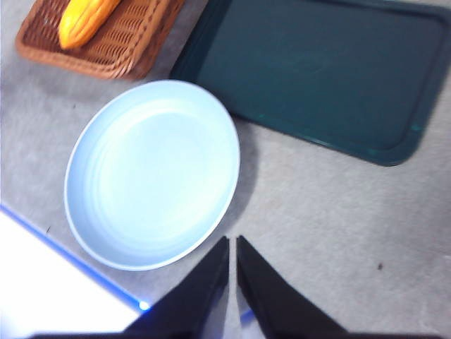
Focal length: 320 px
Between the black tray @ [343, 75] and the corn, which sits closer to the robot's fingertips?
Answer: The black tray
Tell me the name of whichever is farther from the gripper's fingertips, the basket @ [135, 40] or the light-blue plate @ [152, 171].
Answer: The basket
